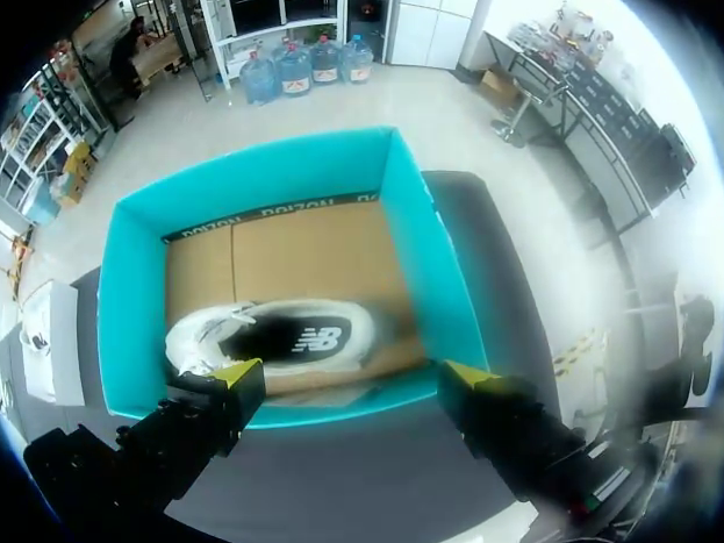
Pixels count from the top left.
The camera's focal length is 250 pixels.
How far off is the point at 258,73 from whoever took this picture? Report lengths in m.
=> The depth is 1.319 metres.
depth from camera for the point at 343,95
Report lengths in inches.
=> It's 65.2 inches away.
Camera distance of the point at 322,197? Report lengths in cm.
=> I'd say 36.0 centimetres.
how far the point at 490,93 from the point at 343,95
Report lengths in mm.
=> That's roughly 1574 millimetres.
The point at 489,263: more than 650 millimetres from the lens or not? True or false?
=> False
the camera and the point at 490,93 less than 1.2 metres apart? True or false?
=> False
